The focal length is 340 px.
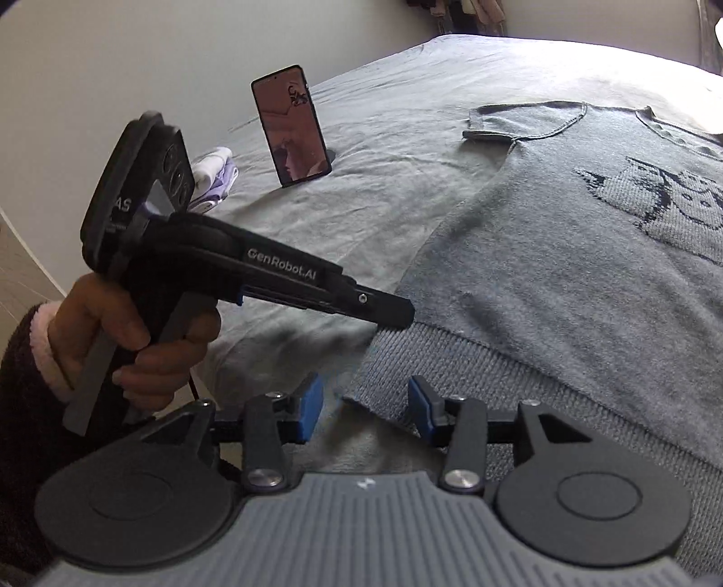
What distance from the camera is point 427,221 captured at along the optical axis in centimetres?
27.1

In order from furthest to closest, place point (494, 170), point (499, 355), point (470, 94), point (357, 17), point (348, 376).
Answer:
point (357, 17)
point (470, 94)
point (494, 170)
point (348, 376)
point (499, 355)

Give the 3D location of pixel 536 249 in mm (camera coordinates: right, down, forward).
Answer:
(118, -34, 206)

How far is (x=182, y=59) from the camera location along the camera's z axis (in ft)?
3.582

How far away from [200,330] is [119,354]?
0.050 m

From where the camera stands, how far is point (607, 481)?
0.045 metres

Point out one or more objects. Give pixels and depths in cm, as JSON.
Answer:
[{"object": "phone", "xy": [292, 126], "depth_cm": 39.1}]

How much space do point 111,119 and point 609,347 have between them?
5.657 ft

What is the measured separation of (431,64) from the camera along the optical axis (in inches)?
33.50

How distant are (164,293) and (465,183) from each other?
10.57 inches

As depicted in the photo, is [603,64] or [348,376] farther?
[603,64]

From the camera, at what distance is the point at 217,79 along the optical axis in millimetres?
1253

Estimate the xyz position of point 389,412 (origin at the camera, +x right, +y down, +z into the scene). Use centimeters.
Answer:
(1.3, 5.7, 16.3)

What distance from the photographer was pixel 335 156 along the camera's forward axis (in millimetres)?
443

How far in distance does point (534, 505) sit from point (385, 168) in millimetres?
371

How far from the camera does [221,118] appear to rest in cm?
136.5

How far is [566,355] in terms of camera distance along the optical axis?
15.1cm

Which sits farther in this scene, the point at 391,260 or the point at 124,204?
the point at 391,260
